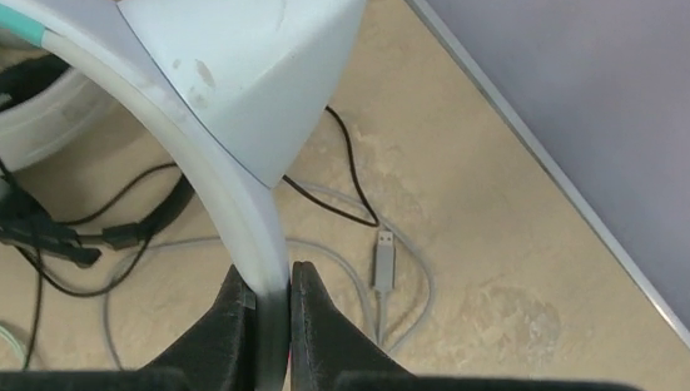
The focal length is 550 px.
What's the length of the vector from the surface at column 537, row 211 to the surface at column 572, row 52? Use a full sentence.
The segment joining the surface at column 537, row 211 and the surface at column 572, row 52 has a length of 12.7 centimeters.
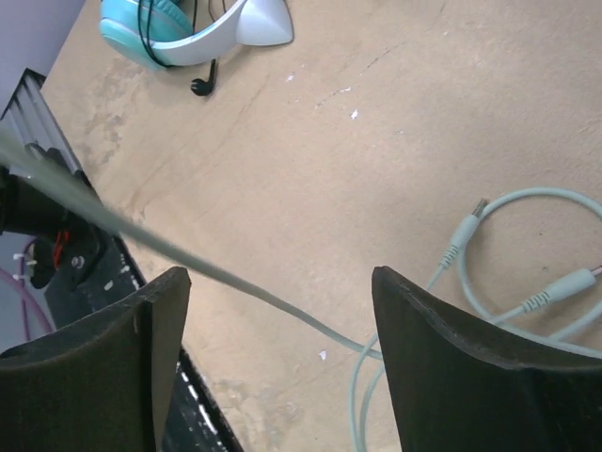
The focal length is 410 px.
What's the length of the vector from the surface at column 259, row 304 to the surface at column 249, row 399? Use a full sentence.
The segment joining the surface at column 259, row 304 and the surface at column 249, row 399 has a length of 6.9 centimeters.
